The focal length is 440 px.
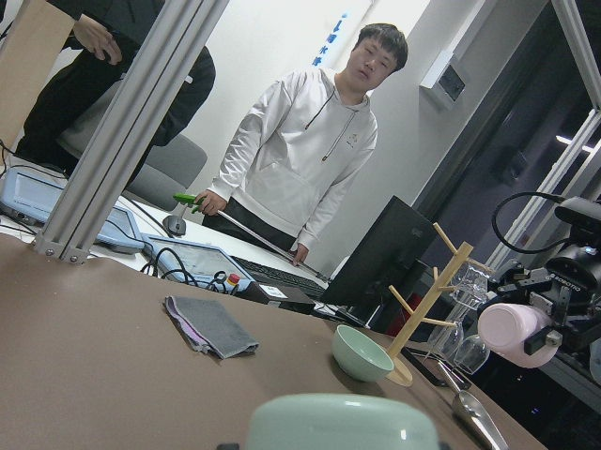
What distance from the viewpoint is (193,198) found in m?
1.590

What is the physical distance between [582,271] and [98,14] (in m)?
1.140

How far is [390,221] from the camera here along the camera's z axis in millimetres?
1092

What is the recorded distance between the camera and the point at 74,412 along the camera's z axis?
39.8 cm

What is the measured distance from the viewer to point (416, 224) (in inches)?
48.47

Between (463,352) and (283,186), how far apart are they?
2.912 feet

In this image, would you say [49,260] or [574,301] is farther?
[49,260]

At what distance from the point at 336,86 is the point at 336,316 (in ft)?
3.010

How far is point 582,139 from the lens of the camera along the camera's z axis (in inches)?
51.29

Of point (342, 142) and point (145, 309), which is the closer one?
point (145, 309)

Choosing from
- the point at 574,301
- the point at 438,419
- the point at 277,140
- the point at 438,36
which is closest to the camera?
the point at 574,301

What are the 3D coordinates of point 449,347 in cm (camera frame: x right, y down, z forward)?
(41.3, 33.5, 121.8)

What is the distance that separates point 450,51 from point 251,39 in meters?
1.228

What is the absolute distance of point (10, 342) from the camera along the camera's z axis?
0.429m

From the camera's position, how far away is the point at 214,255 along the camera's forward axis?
126.9cm

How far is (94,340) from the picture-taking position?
0.505m

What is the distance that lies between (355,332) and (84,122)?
119.7 cm

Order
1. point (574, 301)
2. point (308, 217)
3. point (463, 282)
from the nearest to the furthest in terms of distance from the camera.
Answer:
point (574, 301)
point (463, 282)
point (308, 217)

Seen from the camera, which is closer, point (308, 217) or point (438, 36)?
point (308, 217)

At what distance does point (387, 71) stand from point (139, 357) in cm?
147.2

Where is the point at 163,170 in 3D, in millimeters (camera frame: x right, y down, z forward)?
(-796, -334, 2537)

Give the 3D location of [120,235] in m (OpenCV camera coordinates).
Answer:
(-0.414, 0.019, 1.004)

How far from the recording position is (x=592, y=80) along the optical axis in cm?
118.8
